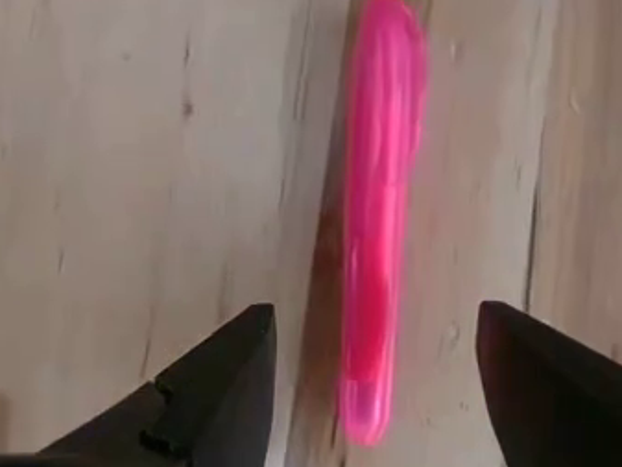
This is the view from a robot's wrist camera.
* **estimated depth of pixel (67, 335):** 12.5 cm.
* **pixel (15, 399) distance from viewpoint:** 12.5 cm.
* **measured depth of the marker near (379, 224):** 11.7 cm.
* **pixel (26, 23) distance from viewpoint:** 12.6 cm.
* **pixel (240, 390) depth value:** 7.9 cm.
* **depth to pixel (113, 423):** 6.5 cm.
* **depth at pixel (63, 366):** 12.5 cm.
* **pixel (342, 47) depth estimate:** 12.5 cm.
